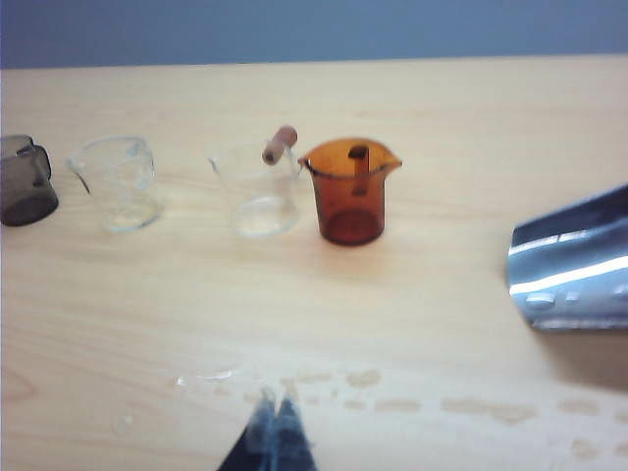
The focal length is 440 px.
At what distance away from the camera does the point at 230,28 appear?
686 mm

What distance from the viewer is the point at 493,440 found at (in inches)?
7.91

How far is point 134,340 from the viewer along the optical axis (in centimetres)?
27.0

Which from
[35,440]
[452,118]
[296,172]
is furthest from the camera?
[452,118]

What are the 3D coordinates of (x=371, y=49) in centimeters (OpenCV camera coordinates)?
(7.5, -26.9, 65.2)

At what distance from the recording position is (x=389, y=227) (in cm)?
33.7

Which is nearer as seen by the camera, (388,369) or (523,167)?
(388,369)

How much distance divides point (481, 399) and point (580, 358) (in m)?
0.059

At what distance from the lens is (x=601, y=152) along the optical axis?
392 millimetres

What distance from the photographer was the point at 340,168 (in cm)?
32.8

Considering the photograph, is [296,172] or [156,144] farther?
[156,144]

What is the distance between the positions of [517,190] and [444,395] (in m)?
0.202

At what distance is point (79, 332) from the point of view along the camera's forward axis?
0.920 feet

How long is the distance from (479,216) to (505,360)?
13.1 cm

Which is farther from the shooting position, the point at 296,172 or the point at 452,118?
the point at 452,118

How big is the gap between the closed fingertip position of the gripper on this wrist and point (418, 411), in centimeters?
14.1

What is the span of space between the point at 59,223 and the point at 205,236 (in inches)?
5.50

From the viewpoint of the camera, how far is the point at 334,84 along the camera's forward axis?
0.598 meters

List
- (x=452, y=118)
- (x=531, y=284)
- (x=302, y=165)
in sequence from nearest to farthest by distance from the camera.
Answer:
(x=531, y=284) → (x=302, y=165) → (x=452, y=118)

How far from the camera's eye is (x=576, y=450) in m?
0.193

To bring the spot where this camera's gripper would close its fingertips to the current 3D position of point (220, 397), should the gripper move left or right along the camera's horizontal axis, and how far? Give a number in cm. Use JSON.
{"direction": "left", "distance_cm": 4.3}

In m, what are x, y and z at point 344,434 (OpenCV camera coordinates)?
(0.012, 0.094, 0.210)

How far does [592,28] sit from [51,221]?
656 millimetres

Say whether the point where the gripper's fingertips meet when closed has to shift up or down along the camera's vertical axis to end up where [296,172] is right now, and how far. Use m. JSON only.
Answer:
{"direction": "up", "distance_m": 0.089}

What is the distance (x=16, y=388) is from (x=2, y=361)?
27 millimetres

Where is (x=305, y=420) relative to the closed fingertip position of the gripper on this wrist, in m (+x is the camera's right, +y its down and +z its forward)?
(0.002, 0.053, 0.122)

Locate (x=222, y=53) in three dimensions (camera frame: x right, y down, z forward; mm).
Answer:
(-155, -287, 712)
